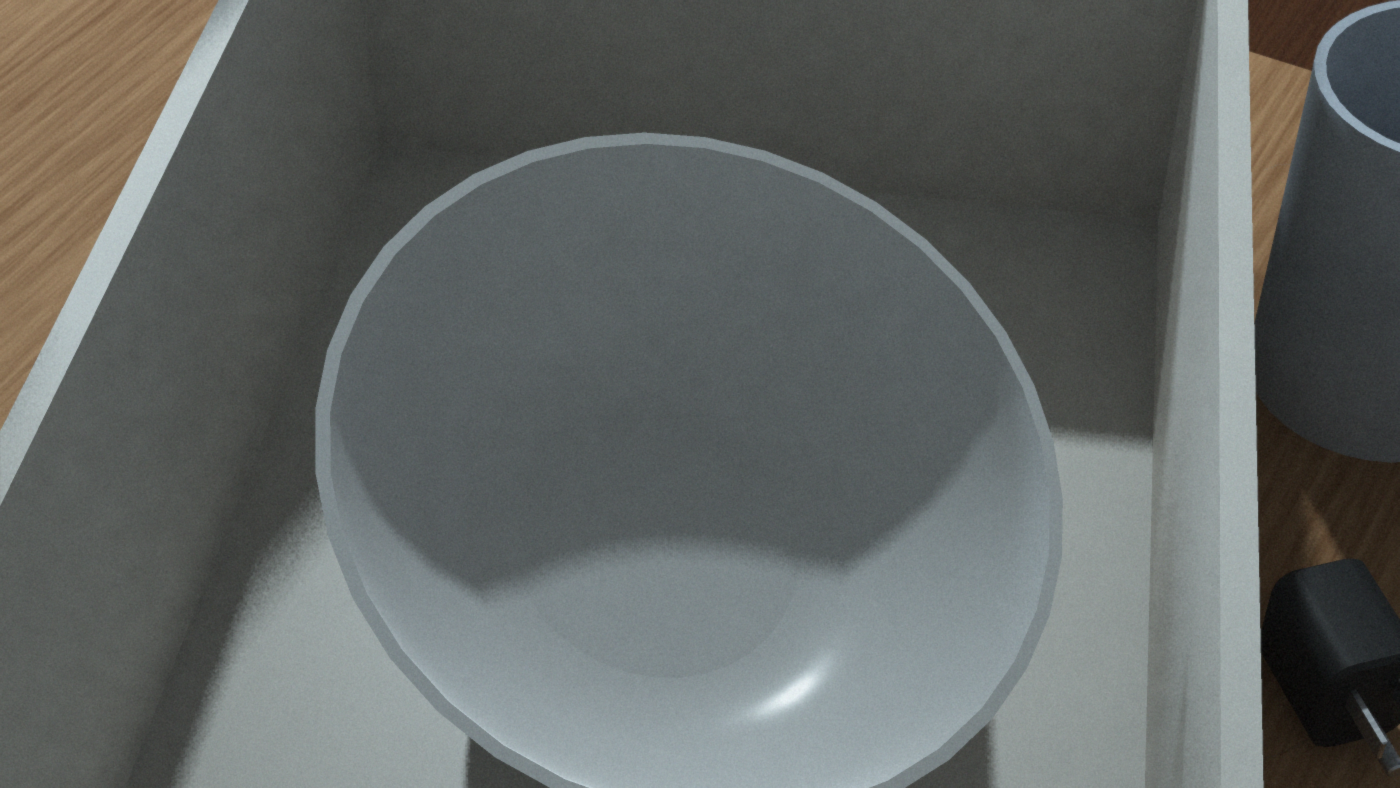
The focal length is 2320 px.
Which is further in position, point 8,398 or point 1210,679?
point 8,398

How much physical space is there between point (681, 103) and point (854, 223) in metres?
0.189

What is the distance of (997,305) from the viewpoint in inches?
26.92

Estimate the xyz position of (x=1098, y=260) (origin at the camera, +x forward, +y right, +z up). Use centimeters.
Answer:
(69.8, 12.0, 4.0)

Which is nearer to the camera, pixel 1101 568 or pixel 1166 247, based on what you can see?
pixel 1101 568

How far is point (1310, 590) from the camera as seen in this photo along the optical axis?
0.569 m

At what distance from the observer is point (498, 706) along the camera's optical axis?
18.83 inches

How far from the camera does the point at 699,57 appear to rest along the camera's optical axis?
2.276 feet

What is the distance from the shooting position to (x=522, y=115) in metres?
0.720

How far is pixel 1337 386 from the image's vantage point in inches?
24.82

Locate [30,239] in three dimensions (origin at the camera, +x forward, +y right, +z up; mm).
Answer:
(711, -205, 47)

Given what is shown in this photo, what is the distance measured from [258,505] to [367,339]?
0.508 feet

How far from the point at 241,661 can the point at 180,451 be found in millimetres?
57

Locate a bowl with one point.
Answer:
(687, 473)

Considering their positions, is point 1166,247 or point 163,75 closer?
point 1166,247

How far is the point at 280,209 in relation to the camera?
64.1 centimetres

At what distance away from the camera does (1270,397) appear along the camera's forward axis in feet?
2.147

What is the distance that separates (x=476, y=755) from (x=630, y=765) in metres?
0.099
